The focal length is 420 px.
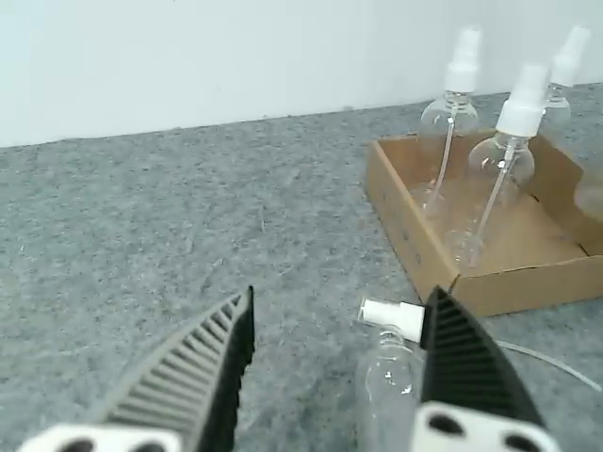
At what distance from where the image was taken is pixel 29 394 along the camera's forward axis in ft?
0.74

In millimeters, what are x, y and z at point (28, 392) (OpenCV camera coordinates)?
(-146, 87, 227)

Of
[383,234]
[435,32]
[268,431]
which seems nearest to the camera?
[268,431]

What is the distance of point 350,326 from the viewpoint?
0.26 meters

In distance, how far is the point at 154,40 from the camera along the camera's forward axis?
0.37m

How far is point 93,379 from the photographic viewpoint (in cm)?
23.3

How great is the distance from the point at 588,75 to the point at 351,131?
1.058 feet

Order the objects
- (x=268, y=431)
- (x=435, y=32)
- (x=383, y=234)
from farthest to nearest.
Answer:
(x=435, y=32) > (x=383, y=234) > (x=268, y=431)

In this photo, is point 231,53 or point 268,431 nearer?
point 268,431

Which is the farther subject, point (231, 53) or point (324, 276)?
point (231, 53)

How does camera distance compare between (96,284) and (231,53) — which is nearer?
(96,284)

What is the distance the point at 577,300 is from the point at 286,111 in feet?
1.00

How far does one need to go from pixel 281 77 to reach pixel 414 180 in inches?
6.74

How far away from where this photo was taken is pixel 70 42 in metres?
0.35

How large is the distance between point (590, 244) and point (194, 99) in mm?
354

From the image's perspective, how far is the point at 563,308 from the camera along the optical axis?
0.875 ft

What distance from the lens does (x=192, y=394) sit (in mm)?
84

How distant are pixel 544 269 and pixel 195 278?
0.684 ft

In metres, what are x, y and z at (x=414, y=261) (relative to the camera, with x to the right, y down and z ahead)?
(0.073, 0.020, 0.273)

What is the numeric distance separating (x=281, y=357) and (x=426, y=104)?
13.13 inches

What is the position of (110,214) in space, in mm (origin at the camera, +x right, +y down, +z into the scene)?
(-142, -12, 319)

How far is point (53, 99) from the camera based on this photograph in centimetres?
37.9

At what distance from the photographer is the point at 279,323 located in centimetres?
25.8
